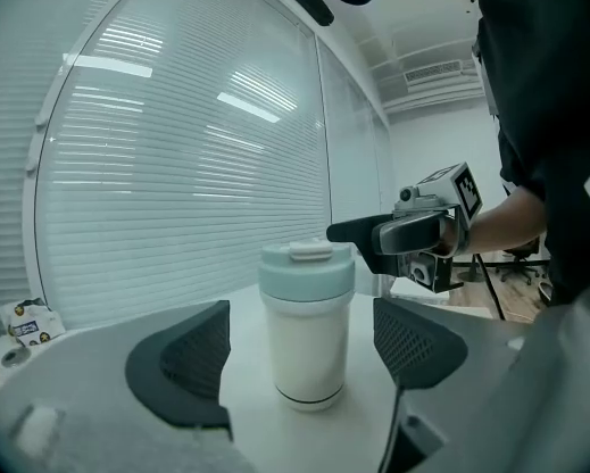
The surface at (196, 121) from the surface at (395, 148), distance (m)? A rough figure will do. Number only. 3.0
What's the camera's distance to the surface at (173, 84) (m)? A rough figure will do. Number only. 0.3
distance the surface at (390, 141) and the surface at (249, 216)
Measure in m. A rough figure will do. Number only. 2.9
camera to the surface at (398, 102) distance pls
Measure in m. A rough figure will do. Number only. 1.9
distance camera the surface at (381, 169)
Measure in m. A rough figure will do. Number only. 1.8
